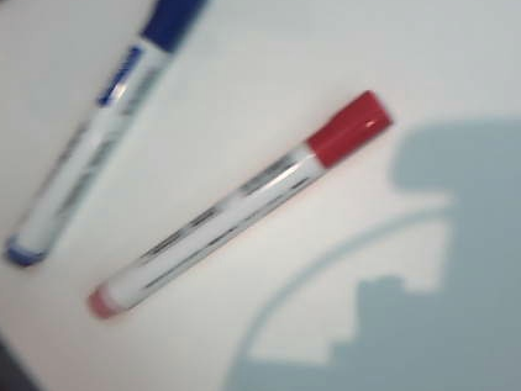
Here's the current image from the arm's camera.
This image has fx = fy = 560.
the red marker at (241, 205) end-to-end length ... 15 cm.
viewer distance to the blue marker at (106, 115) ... 24 cm.
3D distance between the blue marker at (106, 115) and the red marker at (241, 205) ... 7 cm.
